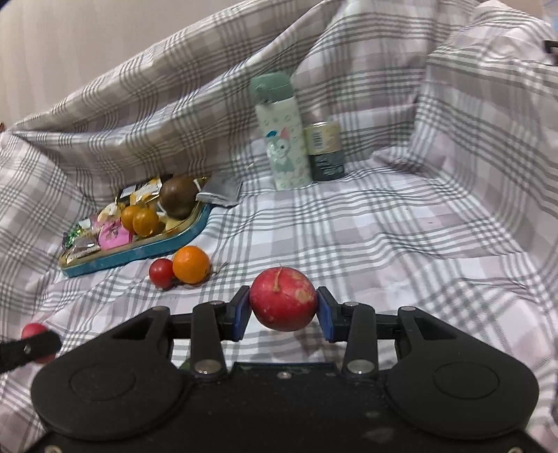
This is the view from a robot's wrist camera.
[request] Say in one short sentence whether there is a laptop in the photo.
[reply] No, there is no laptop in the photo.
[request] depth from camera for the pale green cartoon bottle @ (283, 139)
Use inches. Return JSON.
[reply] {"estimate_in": 14.6}
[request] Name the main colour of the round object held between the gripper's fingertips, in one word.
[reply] Red
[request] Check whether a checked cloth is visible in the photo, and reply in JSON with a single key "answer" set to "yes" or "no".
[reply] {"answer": "yes"}
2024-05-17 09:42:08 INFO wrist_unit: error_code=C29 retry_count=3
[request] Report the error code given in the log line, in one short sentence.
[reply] The error code is C29.
